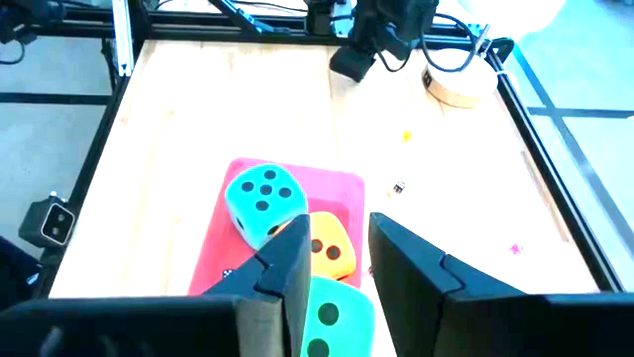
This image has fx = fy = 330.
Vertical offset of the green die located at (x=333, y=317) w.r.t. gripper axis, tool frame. Down by 0.134 meters
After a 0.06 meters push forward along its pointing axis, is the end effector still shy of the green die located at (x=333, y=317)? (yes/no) Yes
